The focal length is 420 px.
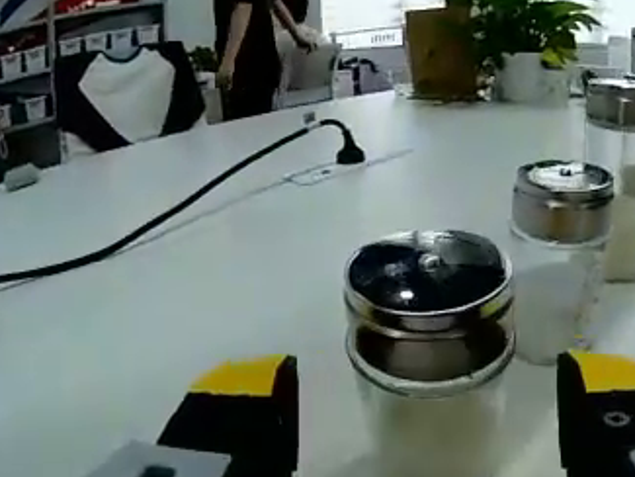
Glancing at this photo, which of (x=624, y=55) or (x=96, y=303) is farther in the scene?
(x=624, y=55)

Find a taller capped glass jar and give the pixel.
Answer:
[630, 176]

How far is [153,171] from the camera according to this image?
61.2 cm

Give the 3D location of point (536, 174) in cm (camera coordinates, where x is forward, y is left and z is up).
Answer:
(14.4, -8.6, 2.4)

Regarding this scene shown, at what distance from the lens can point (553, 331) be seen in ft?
0.499

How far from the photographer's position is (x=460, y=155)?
49.7 centimetres

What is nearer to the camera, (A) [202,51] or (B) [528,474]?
(B) [528,474]

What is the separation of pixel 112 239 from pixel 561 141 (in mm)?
598

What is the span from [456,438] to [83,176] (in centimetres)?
73.4

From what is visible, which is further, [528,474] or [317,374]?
[317,374]

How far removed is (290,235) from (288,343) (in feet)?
0.452

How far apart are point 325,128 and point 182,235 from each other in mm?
476

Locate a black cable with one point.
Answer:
(145, 225)

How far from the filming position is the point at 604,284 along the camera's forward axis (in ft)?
0.672

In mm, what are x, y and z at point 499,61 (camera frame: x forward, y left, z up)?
(851, -426, 427)

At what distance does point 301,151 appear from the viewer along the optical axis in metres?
0.603

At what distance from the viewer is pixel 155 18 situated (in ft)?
13.391

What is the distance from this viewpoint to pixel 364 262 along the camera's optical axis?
0.332 feet

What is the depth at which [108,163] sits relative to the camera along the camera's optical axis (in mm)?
726
